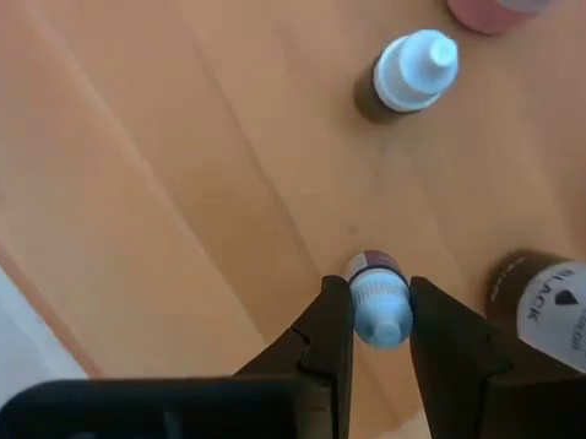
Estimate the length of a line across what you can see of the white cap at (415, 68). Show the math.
Actual size ~ 2.2 cm
Endpoints: (383, 101), (447, 37)
Apparent size = sqrt((447 - 383)**2 + (101 - 37)**2) = 91 px
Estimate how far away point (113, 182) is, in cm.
12.2
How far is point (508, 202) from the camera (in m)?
0.143
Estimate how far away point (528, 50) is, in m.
0.137
